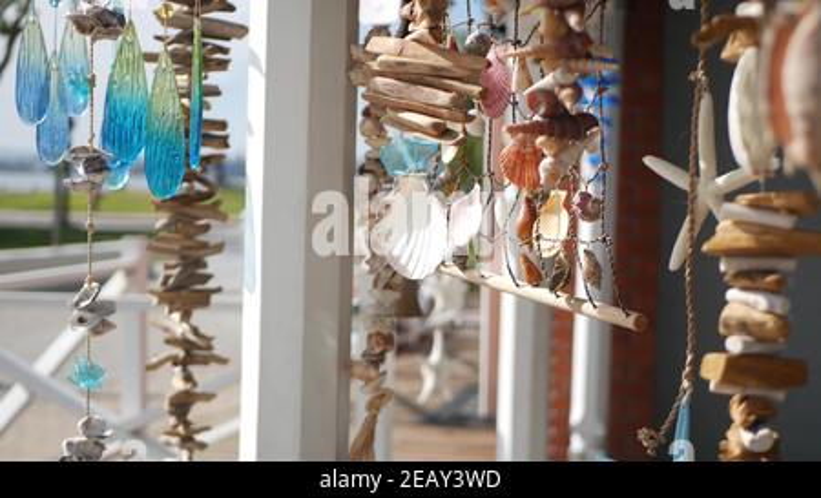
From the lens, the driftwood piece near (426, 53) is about 1108 mm away.
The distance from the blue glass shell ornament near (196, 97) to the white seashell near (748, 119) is 511 mm.
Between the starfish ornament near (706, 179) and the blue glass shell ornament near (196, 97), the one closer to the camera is the starfish ornament.
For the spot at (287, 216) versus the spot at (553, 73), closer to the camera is the spot at (553, 73).
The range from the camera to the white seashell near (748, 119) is 843 mm.
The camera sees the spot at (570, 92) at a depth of 932 mm.
